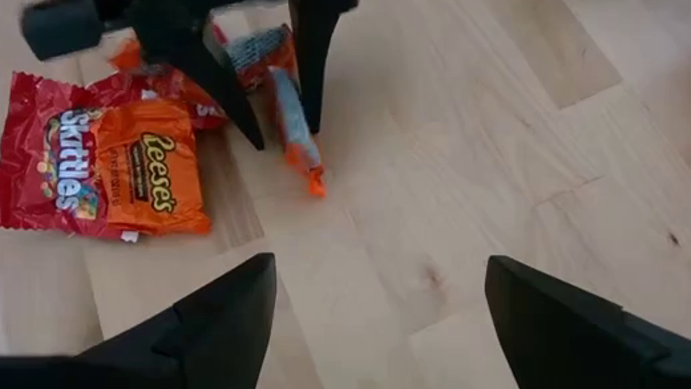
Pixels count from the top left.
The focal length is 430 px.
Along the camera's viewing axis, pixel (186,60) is 20.2 cm out.
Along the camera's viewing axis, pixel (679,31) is 26.8 cm out.
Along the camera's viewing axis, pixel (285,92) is 23.9 cm out.
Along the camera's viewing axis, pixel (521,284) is 8.8 cm out.
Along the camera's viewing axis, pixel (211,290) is 8.0 cm out.
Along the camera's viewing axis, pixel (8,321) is 21.7 cm out.
